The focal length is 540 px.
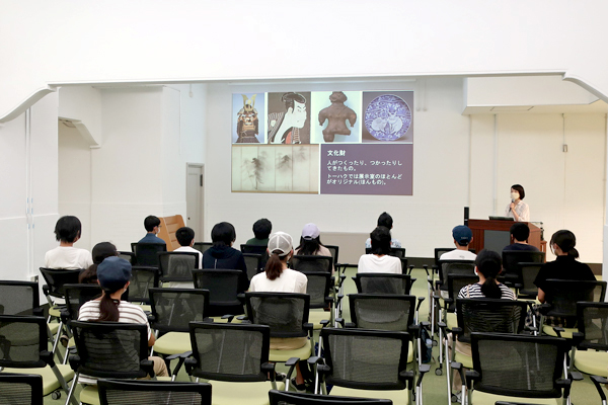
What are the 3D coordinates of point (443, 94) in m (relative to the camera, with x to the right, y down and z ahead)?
(2.53, -1.96, 9.77)

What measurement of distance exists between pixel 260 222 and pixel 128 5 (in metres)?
2.63

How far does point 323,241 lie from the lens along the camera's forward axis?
10.0 m

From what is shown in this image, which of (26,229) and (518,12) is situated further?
(26,229)

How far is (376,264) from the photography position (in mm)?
4590

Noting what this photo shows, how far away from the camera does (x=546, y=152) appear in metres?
9.47

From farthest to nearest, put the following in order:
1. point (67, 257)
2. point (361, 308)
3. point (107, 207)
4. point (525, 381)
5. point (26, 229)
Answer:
1. point (107, 207)
2. point (26, 229)
3. point (67, 257)
4. point (361, 308)
5. point (525, 381)

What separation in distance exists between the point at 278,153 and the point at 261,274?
6.72 metres

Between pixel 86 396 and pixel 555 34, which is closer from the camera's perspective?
pixel 86 396

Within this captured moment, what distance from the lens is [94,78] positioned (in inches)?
221

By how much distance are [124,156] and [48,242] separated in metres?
3.08

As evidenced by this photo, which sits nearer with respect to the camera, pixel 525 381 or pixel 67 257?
pixel 525 381

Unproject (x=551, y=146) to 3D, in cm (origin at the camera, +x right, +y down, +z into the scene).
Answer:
(434, -99, 945)

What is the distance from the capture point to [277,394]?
1.90 meters

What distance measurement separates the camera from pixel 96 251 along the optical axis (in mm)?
3906

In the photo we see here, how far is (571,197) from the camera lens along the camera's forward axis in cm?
944

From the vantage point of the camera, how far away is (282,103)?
1024cm

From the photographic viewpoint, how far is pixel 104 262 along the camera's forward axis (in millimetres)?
2803

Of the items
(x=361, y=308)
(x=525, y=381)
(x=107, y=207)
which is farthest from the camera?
(x=107, y=207)

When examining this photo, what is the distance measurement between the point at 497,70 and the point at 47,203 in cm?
518

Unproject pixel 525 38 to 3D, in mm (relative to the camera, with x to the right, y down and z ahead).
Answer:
(2000, -1478, 4871)

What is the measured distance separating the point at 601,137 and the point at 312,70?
641cm

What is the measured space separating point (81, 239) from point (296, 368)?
6.80 meters
